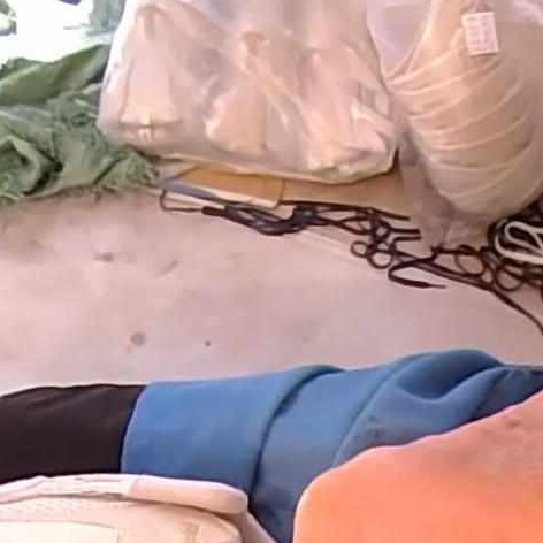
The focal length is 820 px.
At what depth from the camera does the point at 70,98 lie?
1.247 meters

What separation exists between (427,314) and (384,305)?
5.3cm

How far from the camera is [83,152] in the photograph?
1107mm

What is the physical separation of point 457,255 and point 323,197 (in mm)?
212

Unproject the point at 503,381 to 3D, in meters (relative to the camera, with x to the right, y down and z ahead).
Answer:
(0.112, 0.052, 0.388)

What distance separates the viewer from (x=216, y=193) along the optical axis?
3.748ft

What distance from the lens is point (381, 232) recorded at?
1105 mm

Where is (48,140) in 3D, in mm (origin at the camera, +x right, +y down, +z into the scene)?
(-295, -175, 1120)

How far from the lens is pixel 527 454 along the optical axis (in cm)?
11.9

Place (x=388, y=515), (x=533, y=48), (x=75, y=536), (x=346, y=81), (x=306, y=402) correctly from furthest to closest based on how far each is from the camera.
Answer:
(x=346, y=81), (x=533, y=48), (x=306, y=402), (x=75, y=536), (x=388, y=515)

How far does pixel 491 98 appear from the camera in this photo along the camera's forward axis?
102.6 centimetres

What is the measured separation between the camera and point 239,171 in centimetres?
118.6

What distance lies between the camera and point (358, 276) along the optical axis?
1.029 m

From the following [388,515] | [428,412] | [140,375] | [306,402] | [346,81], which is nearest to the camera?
[388,515]

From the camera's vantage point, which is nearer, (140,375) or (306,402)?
(306,402)

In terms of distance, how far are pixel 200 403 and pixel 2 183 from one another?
0.751 m

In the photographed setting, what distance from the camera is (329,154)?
1147 millimetres

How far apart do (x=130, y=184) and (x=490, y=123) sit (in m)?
0.479

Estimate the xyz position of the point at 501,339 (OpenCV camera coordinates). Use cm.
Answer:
(27.8, 8.2, 97.6)

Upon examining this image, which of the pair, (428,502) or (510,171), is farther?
(510,171)

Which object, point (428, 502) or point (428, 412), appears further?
point (428, 412)

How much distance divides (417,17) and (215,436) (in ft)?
2.809

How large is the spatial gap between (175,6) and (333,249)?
41.9 cm
